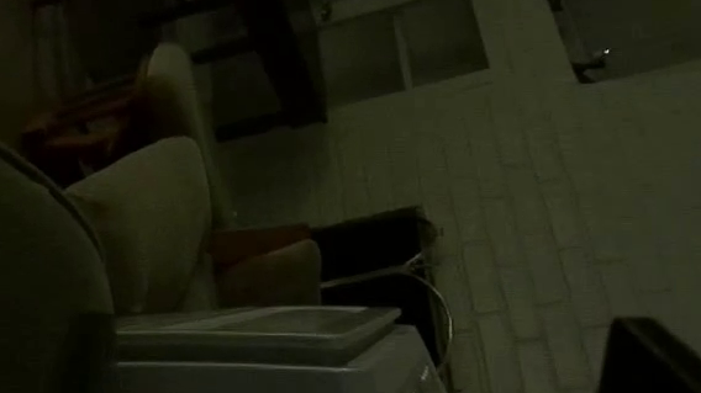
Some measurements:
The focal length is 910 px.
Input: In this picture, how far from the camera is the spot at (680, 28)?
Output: 288.7 cm
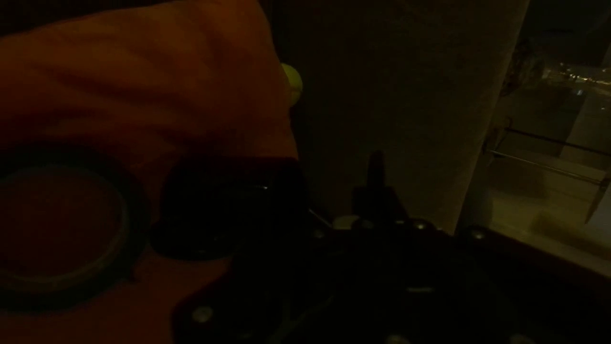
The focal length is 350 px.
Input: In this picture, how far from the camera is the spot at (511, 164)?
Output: 163.4 cm
